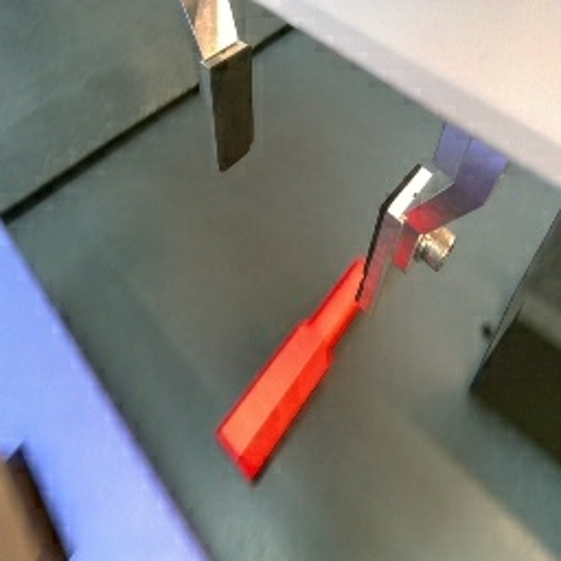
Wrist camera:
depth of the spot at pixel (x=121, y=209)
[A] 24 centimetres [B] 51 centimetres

A

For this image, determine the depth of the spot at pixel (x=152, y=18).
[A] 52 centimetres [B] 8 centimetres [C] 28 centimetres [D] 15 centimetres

C

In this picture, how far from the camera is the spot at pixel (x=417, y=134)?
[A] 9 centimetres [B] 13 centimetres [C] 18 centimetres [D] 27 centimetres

D

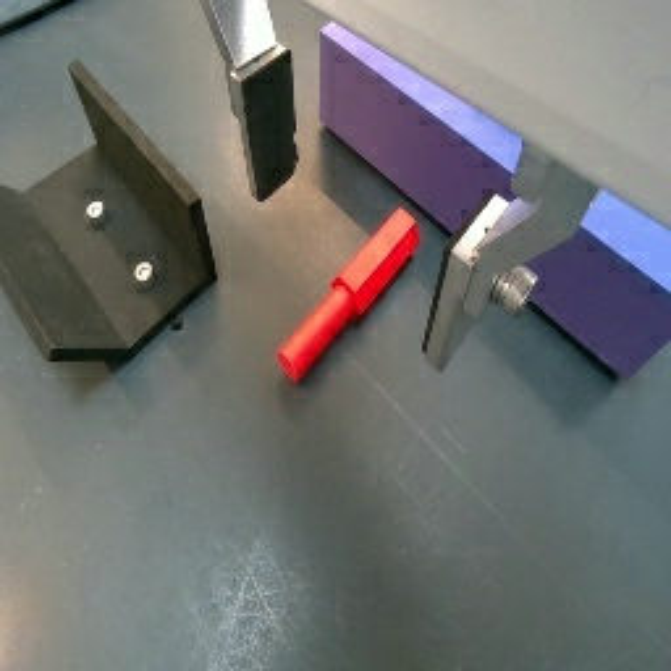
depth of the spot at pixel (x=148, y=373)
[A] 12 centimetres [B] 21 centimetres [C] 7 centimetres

B

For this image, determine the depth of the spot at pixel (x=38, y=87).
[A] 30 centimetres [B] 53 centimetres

A

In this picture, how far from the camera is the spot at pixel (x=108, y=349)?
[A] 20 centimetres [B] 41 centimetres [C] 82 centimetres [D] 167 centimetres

A

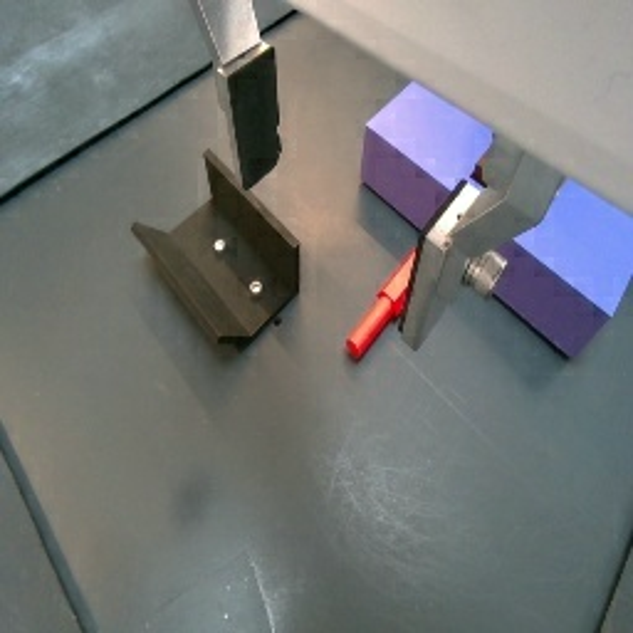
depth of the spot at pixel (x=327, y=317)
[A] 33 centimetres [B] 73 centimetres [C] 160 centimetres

A

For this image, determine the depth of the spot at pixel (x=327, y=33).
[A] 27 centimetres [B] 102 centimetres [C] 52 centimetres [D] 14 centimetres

C

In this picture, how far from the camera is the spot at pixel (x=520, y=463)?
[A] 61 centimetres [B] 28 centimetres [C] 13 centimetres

B

